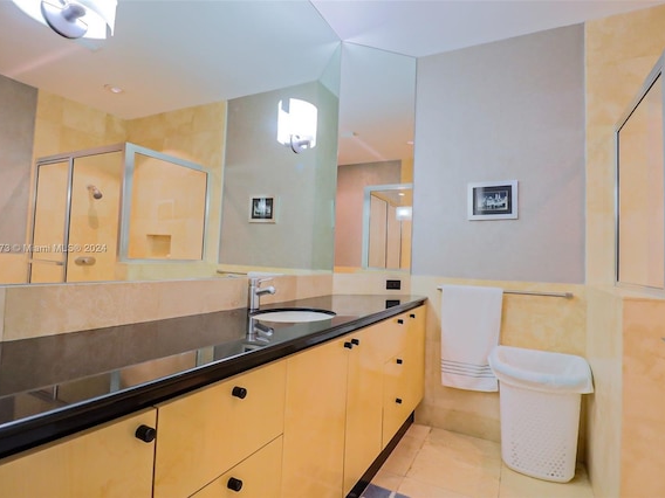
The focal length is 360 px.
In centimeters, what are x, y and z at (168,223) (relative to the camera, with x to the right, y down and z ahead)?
(-57, -9, 125)

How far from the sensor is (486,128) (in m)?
2.35

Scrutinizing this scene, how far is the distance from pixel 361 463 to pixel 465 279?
1.32m

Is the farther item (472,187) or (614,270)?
(472,187)

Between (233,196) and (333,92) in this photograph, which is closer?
(233,196)

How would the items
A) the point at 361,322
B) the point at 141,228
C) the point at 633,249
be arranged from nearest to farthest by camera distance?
the point at 141,228 → the point at 361,322 → the point at 633,249

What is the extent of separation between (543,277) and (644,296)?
0.78 meters

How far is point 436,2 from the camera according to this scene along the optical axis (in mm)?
2026

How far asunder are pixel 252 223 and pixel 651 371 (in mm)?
1732

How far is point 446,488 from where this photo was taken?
176 centimetres

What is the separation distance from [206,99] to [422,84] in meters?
1.74

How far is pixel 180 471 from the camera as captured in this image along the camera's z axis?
2.39 ft

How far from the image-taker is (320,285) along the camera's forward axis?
2.25 metres

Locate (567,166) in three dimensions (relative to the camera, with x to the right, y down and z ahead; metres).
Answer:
(1.40, -0.49, 2.14)

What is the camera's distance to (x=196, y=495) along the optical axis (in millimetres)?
764

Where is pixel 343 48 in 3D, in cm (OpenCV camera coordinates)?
(8, -140, 249)

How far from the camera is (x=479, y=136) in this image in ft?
7.77

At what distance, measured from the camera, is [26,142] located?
0.87 metres

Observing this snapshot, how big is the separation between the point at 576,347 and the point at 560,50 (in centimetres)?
179

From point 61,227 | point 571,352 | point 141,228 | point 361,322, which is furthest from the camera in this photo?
point 571,352

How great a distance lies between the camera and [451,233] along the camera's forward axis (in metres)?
2.41

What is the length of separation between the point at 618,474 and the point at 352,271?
160 cm

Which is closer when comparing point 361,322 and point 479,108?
point 361,322
